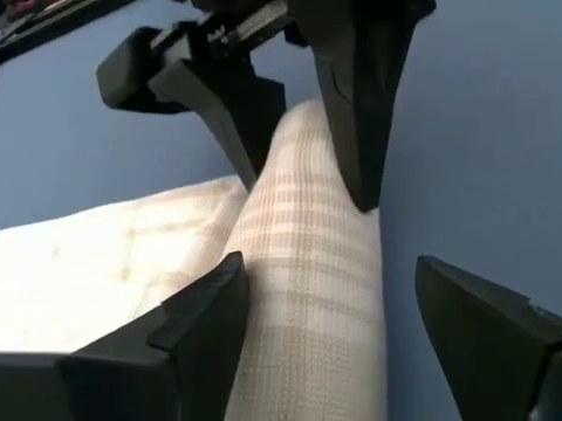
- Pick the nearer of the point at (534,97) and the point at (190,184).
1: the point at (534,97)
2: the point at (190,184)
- 1
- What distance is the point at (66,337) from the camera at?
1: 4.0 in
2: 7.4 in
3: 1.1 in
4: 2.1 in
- 2
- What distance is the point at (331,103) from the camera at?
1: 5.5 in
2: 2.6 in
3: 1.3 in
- 1
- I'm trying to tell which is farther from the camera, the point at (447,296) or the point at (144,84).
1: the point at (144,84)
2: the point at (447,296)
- 1
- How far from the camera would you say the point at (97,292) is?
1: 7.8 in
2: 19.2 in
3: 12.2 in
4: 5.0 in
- 1
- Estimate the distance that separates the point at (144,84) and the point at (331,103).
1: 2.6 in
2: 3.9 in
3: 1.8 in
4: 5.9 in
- 2
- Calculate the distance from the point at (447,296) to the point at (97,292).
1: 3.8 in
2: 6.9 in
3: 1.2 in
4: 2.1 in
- 2
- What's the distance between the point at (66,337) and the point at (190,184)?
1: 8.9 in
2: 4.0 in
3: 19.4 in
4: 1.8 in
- 2
